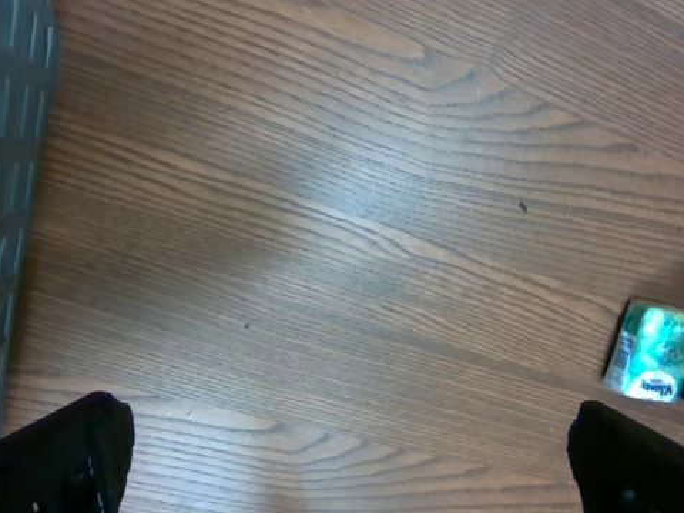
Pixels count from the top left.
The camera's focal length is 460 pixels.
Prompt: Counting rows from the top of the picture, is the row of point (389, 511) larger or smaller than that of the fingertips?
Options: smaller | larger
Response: larger

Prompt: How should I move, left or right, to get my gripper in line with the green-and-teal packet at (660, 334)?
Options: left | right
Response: right

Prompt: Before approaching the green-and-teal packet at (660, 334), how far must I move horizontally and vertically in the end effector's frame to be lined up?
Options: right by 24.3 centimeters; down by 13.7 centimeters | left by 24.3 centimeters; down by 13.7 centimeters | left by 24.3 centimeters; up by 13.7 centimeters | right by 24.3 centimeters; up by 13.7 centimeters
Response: right by 24.3 centimeters; down by 13.7 centimeters

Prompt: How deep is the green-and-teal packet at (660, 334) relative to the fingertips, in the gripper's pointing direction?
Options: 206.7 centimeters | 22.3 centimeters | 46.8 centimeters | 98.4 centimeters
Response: 22.3 centimeters

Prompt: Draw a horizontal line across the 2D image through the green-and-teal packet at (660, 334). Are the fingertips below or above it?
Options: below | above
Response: below

